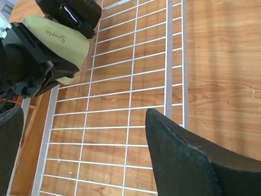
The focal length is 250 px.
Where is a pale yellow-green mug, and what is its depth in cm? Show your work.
Position in the image: (60, 47)
Opposite edges: (27, 17), (86, 55)
Size in the image = √((86 - 27)² + (55 - 17)²) = 70 px
Physical size ≈ 11.6 cm
Depth = focal length × physical size / size in the image = 250 × 11.6 / 70 = 41.4 cm
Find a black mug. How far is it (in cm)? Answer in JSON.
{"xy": [67, 0], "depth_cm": 42.6}
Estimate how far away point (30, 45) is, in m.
0.34
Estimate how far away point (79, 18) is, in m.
0.45
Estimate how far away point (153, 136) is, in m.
0.13
